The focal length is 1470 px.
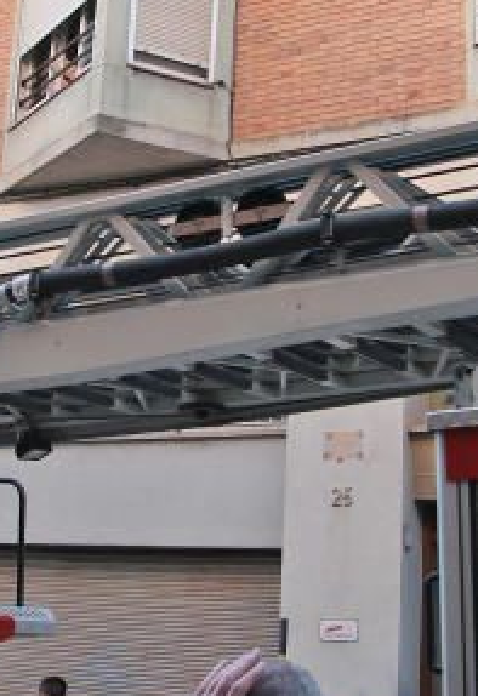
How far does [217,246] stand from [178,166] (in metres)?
8.28

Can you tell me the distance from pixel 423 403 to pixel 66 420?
6.21 meters

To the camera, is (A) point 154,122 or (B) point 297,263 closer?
(B) point 297,263

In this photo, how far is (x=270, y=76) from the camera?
13.5 metres

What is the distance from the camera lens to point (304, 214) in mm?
5213

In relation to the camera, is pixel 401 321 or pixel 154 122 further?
pixel 154 122

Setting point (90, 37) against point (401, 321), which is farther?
point (90, 37)

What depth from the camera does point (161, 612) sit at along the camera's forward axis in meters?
13.7

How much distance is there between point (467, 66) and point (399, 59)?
718mm

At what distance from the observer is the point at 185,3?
13.8 meters

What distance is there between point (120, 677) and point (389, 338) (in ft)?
30.3

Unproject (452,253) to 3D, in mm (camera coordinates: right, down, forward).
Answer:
(694, -310, 4805)

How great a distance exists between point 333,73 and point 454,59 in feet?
3.93

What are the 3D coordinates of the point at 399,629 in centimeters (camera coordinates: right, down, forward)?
(127, 223, 1191)

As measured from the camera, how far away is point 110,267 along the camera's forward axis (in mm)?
5448

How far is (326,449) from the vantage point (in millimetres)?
12600

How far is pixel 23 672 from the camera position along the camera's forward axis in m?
14.1

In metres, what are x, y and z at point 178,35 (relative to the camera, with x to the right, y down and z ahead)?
(-0.57, -2.95, 13.65)

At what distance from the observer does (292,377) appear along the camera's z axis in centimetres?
584

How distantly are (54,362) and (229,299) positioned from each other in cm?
84

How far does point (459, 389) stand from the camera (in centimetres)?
538
